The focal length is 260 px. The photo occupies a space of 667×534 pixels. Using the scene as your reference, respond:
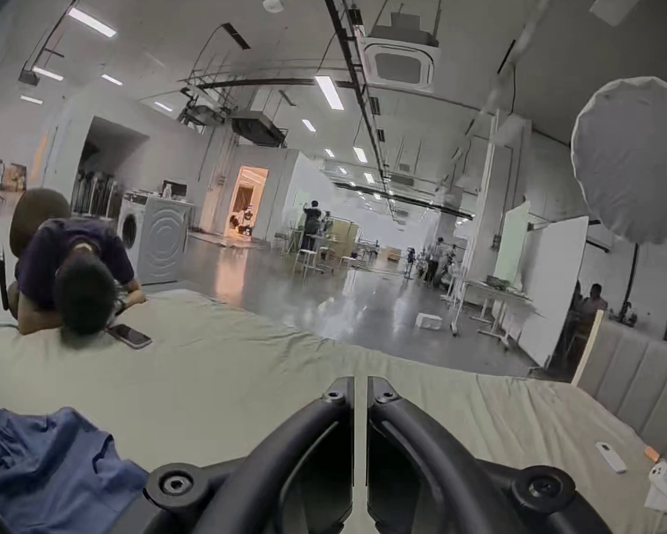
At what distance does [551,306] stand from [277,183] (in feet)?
22.991

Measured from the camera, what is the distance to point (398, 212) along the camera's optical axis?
23.491 ft

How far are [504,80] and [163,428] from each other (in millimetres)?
5418

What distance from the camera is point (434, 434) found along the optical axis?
62mm

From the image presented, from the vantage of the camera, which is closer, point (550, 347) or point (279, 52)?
point (550, 347)

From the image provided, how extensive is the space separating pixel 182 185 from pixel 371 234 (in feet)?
18.513

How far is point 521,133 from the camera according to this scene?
476.2 cm

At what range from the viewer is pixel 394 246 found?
7205mm

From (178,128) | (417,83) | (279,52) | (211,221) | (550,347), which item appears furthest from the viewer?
(211,221)

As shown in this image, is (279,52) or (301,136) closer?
(279,52)

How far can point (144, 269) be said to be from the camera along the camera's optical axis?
205.2 cm

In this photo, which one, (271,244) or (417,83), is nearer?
(417,83)

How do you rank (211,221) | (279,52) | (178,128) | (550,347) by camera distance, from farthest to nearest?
(211,221) → (178,128) → (279,52) → (550,347)

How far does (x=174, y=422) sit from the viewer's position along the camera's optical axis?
0.380 m

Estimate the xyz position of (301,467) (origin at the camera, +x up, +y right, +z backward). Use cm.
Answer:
(-5.6, -1.0, -5.9)

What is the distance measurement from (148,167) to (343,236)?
559.1 cm

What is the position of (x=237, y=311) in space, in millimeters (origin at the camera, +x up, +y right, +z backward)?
(-190, -411, -1056)

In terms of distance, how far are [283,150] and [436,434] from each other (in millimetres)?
7961

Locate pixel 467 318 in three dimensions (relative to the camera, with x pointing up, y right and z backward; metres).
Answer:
(-0.951, 2.414, -4.223)

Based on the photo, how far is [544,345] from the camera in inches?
85.64

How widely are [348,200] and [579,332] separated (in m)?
6.562

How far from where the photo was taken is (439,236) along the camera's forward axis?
22.440ft

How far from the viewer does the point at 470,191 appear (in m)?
6.515
